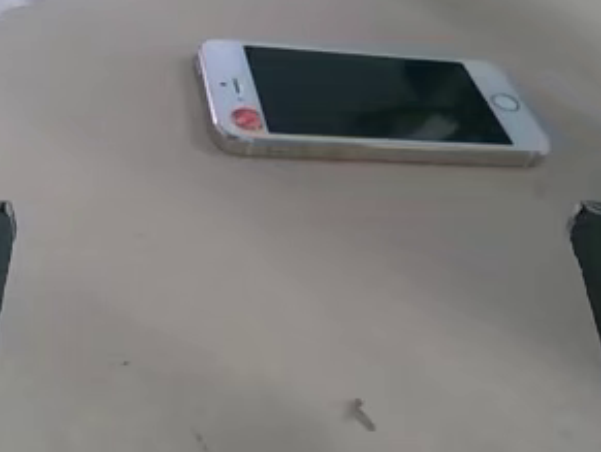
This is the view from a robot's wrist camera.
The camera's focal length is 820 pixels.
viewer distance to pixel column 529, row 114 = 29.4 cm
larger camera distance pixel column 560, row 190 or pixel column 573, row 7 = pixel column 573, row 7
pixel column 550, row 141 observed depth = 29.6 cm
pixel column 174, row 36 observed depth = 27.8 cm
